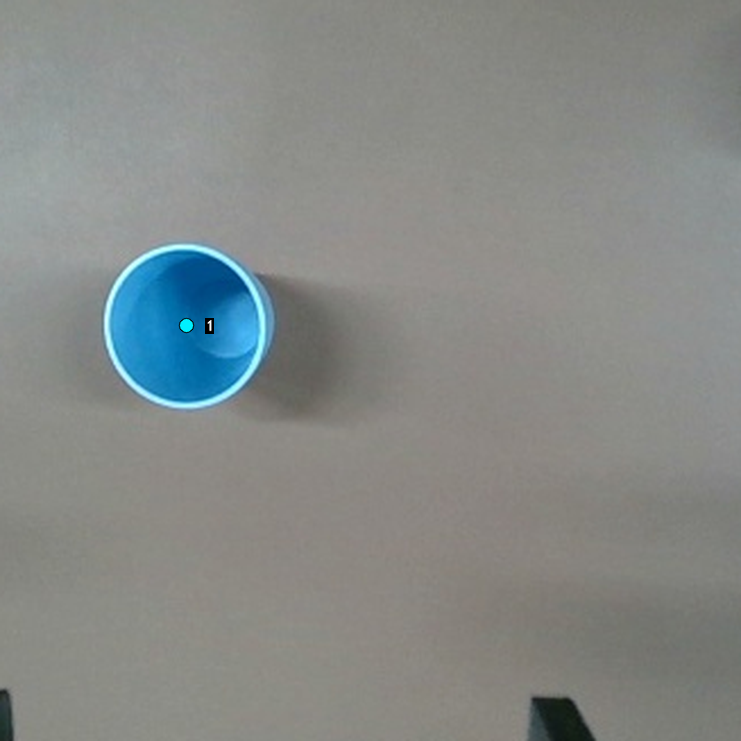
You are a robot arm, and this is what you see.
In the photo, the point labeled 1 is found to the left of the gripper.
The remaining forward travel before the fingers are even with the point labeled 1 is 0.366 metres.
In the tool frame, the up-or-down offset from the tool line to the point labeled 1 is 0.061 metres up.
